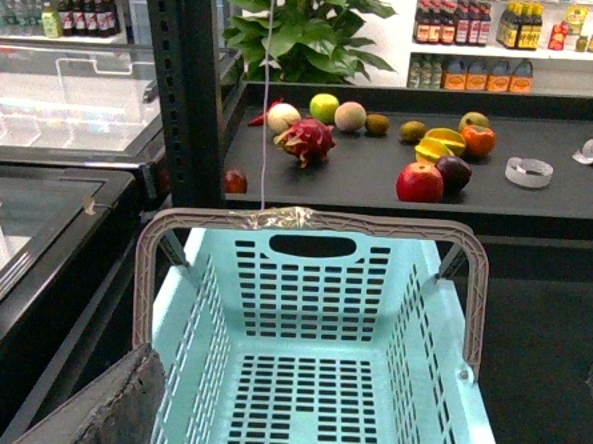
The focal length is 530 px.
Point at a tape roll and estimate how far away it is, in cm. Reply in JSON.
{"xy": [527, 172], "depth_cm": 126.4}
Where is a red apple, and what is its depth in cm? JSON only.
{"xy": [417, 184], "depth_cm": 110.7}
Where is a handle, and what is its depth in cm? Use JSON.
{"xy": [459, 235], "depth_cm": 43.1}
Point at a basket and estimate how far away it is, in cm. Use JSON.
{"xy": [323, 442], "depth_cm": 62.3}
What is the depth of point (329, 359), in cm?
73.9
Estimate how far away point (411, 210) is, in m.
0.98
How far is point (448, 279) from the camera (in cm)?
55.6
